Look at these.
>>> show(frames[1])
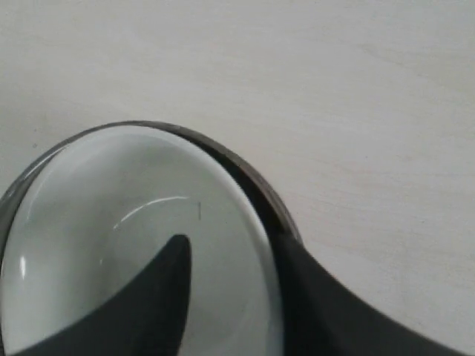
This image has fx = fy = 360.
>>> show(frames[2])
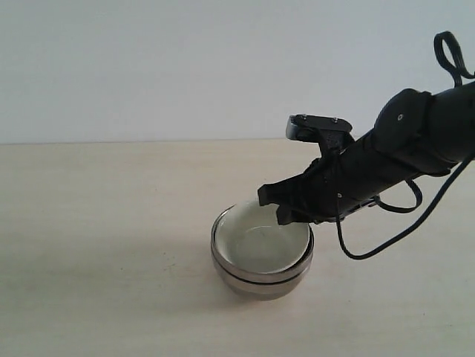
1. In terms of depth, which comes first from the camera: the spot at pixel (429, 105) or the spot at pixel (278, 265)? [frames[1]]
the spot at pixel (278, 265)
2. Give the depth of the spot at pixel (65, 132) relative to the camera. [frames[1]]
27 cm
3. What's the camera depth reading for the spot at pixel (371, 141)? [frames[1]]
20 cm
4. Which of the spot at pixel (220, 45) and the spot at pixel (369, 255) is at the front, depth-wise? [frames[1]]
the spot at pixel (369, 255)
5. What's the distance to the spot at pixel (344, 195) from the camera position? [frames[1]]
20 cm
